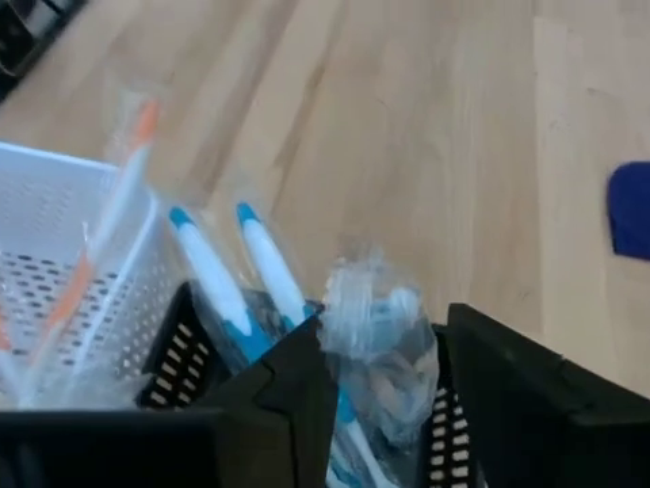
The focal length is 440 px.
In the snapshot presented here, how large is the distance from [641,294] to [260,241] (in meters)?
0.258

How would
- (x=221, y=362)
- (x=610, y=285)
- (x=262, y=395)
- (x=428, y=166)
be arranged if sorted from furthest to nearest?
1. (x=428, y=166)
2. (x=610, y=285)
3. (x=221, y=362)
4. (x=262, y=395)

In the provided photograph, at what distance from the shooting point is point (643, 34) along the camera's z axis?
42.4cm

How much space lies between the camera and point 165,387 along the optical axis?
21.3 cm

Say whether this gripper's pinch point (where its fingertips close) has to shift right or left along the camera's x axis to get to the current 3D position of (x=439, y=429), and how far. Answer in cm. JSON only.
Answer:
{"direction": "right", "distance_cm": 3.7}

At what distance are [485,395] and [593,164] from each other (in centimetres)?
33.0

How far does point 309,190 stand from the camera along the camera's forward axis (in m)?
0.318

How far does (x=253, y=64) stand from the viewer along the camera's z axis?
15.08 inches

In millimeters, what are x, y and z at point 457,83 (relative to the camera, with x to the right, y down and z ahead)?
(117, -142, 379)

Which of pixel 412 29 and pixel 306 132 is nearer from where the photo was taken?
pixel 306 132

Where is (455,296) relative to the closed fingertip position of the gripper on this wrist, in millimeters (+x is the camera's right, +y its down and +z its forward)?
(68, 15, 171)

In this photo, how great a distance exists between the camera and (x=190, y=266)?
22.2 cm

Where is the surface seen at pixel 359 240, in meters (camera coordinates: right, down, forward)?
(0.024, -0.002, 0.299)

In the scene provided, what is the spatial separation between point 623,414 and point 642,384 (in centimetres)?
26.0

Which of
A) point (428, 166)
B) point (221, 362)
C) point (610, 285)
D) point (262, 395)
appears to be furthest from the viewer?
point (428, 166)

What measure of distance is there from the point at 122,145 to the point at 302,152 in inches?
6.00

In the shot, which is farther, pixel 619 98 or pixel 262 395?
pixel 619 98

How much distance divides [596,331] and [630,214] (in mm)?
105

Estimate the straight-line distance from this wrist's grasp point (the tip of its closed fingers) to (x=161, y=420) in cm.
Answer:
7.9

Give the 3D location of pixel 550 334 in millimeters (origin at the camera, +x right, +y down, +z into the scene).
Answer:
(143, 57, 267)

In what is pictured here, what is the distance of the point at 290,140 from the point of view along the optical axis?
1.119 feet

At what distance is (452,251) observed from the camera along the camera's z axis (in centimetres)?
29.6

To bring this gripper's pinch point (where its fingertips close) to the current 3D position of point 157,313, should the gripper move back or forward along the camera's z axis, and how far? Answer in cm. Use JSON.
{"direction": "forward", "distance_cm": 10.7}

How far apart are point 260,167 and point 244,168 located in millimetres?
12

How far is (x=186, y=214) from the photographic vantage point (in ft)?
0.721

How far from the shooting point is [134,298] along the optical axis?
196 mm
